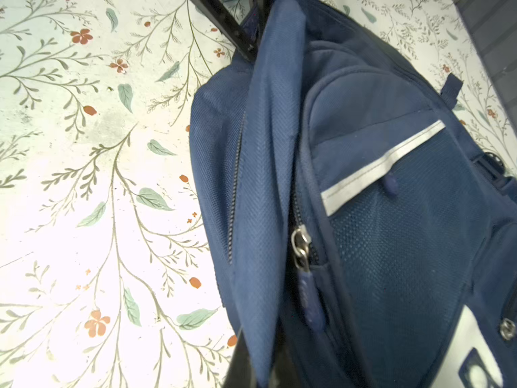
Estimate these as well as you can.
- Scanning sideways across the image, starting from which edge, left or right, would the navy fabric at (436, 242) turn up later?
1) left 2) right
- 1
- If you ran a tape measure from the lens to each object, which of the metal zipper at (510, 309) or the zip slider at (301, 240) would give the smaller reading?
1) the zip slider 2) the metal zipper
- 1
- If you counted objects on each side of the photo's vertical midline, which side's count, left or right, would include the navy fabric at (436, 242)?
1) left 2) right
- 2
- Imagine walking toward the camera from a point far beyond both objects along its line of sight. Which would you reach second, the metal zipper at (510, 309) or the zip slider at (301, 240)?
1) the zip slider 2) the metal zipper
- 1
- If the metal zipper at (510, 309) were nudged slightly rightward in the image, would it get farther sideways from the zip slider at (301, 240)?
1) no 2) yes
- 2
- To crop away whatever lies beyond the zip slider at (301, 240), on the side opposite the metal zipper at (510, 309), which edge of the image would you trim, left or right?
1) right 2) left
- 2
